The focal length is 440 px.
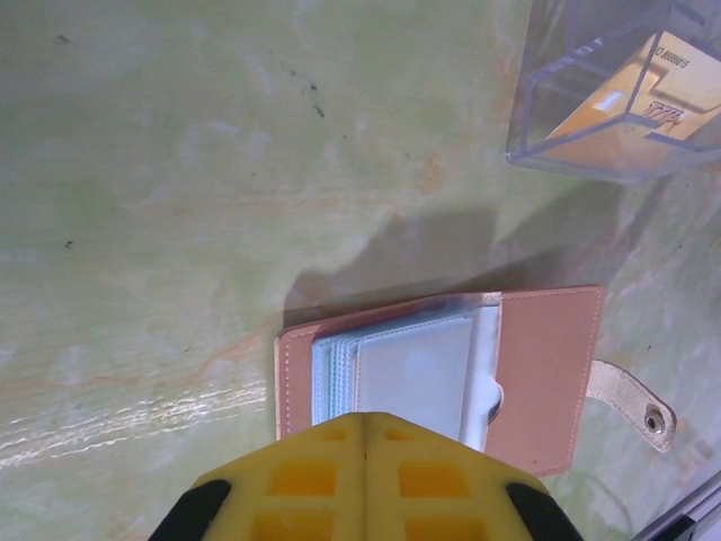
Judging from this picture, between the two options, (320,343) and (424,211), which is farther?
(424,211)

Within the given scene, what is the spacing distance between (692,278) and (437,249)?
25.1cm

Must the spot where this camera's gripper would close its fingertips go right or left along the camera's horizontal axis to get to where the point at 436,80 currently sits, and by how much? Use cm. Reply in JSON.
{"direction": "right", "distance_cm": 2.6}

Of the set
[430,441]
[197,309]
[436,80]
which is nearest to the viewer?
[430,441]

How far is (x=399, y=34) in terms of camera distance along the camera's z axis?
14.5 cm

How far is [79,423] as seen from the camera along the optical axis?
12.3 cm

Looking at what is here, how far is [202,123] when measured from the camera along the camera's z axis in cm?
12.0

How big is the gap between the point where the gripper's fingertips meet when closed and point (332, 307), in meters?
0.066

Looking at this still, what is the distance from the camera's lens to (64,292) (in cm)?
11.3

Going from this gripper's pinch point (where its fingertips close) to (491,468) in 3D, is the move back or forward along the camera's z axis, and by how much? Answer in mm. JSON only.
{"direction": "back", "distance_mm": 27}

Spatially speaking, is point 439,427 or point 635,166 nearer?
point 439,427

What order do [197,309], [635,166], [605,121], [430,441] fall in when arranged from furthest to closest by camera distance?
[635,166]
[605,121]
[197,309]
[430,441]

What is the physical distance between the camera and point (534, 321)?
19.9 cm

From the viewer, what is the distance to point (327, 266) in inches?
6.02

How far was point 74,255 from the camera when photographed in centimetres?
11.2

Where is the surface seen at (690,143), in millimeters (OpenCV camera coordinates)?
(161, -62, 214)

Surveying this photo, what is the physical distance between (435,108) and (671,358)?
30.1 cm

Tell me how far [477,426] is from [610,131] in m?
0.141

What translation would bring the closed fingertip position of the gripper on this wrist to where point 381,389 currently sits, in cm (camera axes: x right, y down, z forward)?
(0.6, 1.4, 6.6)

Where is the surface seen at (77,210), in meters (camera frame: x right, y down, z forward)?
(-0.071, -0.015, 0.110)

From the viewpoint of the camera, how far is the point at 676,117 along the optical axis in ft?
0.615

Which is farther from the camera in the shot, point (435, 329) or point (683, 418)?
point (683, 418)

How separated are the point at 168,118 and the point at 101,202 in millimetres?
28

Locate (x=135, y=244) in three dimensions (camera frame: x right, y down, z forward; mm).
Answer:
(-61, -7, 119)

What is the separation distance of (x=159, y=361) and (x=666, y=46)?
0.194m

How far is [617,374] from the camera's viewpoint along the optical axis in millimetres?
216

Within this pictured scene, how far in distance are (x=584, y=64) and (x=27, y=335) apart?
22.8 cm
